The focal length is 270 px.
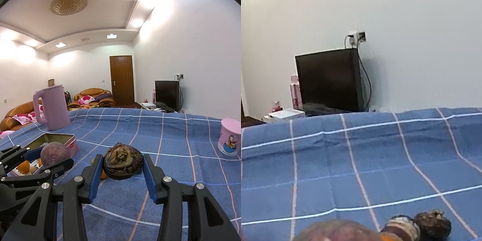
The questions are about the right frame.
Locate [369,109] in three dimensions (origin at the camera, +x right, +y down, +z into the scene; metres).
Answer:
(0.053, -0.078, 1.819)

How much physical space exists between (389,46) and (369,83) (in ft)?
0.96

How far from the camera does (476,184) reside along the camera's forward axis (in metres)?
0.33

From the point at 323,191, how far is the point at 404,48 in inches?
52.08

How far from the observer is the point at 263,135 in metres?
0.43

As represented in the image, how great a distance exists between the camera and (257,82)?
359.0 cm

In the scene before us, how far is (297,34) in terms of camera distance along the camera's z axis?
2.44 metres

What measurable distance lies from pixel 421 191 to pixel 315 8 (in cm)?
212.3

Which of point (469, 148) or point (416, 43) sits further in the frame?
point (416, 43)

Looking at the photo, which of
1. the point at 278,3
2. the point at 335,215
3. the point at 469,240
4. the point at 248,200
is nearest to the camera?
the point at 469,240

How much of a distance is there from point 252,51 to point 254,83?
48.9 centimetres

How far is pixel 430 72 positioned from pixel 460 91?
201mm

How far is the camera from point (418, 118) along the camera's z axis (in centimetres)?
46.2

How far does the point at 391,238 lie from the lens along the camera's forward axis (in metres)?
0.19

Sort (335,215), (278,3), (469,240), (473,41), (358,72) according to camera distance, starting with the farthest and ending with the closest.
(278,3), (358,72), (473,41), (335,215), (469,240)

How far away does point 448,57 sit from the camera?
1.30 metres

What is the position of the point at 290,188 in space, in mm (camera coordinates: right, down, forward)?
(-97, 92, 345)

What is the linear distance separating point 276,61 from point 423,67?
2.04 m

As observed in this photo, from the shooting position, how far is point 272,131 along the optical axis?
1.433ft

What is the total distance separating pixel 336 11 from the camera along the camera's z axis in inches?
75.09

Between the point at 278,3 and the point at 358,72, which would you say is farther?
the point at 278,3

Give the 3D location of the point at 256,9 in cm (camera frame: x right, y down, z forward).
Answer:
(-130.8, -152.7, 310.8)

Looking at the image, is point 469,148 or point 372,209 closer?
point 372,209
